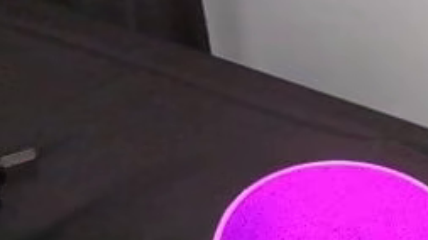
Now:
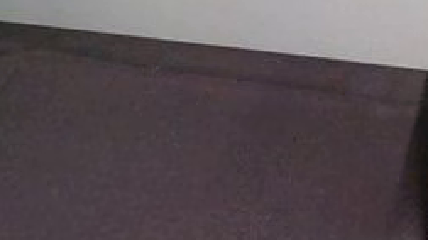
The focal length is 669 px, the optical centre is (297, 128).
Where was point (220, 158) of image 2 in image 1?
out of view
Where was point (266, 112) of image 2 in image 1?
out of view
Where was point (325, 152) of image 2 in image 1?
out of view
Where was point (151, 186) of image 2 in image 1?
out of view
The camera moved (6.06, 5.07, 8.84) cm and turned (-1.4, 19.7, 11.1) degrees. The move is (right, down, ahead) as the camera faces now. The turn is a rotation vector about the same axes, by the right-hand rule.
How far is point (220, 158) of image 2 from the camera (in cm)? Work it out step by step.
Same point in image 1: out of view, so can't triangulate
Depth ≈ 34.1 cm
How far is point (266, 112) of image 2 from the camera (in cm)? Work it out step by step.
Same point in image 1: out of view, so can't triangulate
Depth ≈ 37.2 cm
